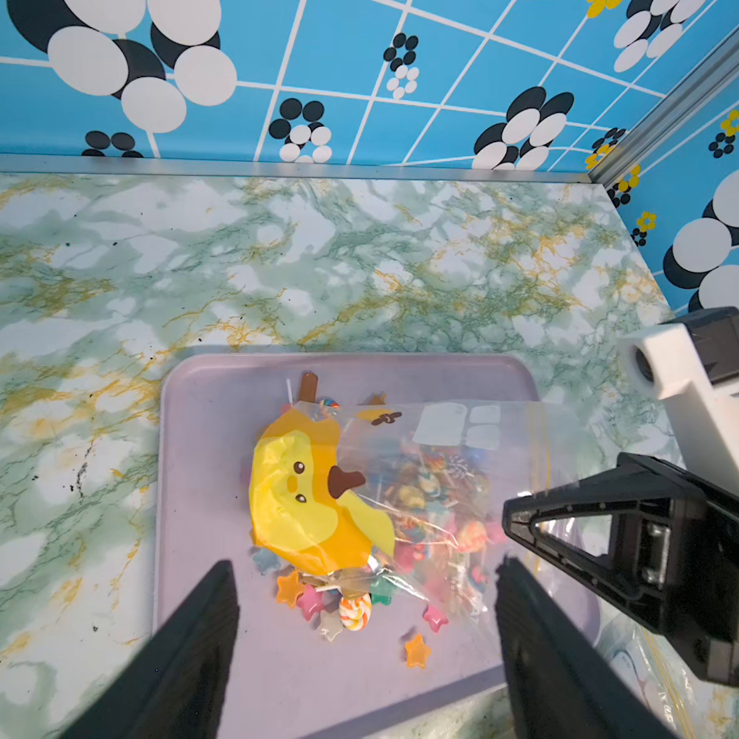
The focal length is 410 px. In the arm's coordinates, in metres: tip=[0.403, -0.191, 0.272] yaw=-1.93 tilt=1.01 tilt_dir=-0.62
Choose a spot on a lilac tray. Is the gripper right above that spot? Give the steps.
Lilac tray: at (209, 448)
Where the gripper would land: (231, 582)
Offset right in the image ≈ -0.030 m
Offset up in the image ≈ 0.090 m
Image right, in the arm's axes = (cos(yaw), sin(yaw)) = (cos(-1.93), sin(-1.93)) = (-0.352, -0.936)
Image up, in the arm's axes = (-sin(yaw), cos(yaw)) = (0.936, -0.352)
Move = offset right × image right + offset up × image up = -0.030 × (-0.352, -0.936) + 0.090 × (0.936, -0.352) = (0.095, -0.004) m
New position = tip + move = (0.403, -0.191) + (0.095, -0.004) = (0.498, -0.195) m
Length of the move = √(0.095² + (-0.004)²) = 0.095 m
Lined up (within 0.02 m)? 0.095 ≥ 0.02, so no
